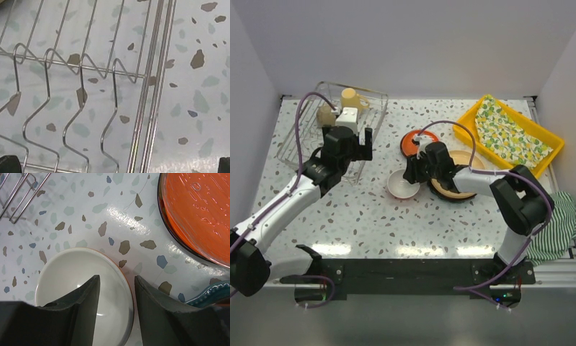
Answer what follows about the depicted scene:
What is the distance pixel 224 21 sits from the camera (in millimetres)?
397

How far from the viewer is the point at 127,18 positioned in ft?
1.330

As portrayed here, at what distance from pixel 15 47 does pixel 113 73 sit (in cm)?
11.5

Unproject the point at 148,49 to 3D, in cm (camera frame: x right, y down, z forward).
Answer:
(3.8, -4.1, 39.0)

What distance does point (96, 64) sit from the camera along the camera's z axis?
0.388 meters

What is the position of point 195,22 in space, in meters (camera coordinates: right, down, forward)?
(0.094, -0.074, 0.399)

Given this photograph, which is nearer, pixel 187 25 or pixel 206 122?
pixel 206 122

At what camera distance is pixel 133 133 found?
14.10 inches

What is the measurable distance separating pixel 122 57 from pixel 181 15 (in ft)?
0.286

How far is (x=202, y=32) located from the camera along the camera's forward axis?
394 mm

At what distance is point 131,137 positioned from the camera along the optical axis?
357 millimetres

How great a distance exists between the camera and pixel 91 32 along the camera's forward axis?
15.80 inches

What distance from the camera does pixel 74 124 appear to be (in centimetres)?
36.6

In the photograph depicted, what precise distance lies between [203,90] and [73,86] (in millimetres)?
142

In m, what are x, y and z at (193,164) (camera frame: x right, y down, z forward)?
(0.081, 0.080, 0.343)

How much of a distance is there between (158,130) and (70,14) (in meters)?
0.172

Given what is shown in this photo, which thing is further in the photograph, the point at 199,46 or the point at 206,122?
the point at 199,46

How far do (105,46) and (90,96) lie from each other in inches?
2.39

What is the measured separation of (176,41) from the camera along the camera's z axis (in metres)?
0.392

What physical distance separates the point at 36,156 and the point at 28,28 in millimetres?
150

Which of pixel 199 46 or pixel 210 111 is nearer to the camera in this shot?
pixel 210 111
